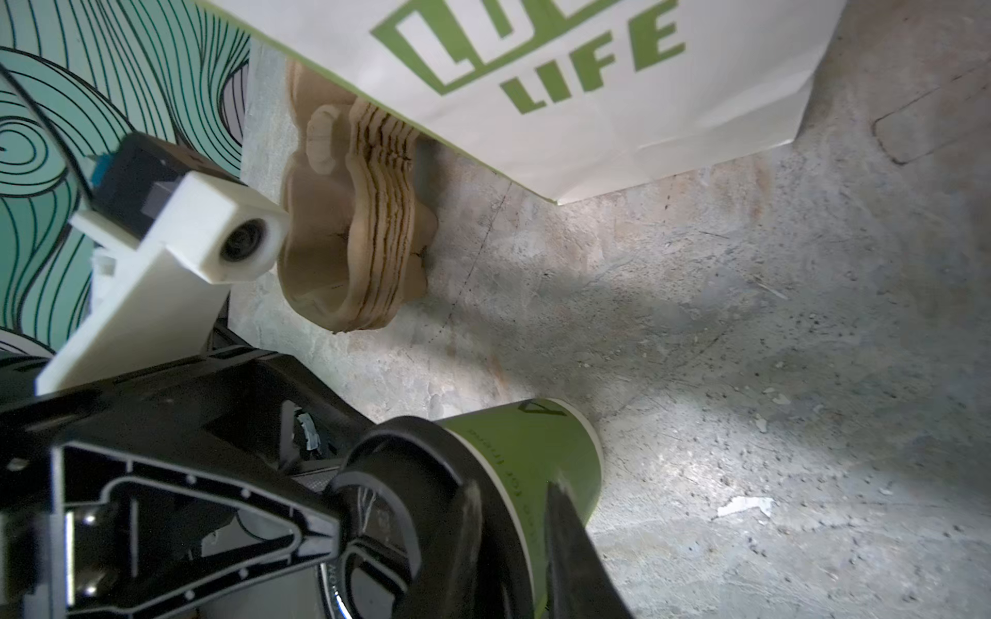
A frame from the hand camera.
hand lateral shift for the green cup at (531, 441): right: 1.0 centimeters
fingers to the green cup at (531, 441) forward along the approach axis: 3.9 centimeters
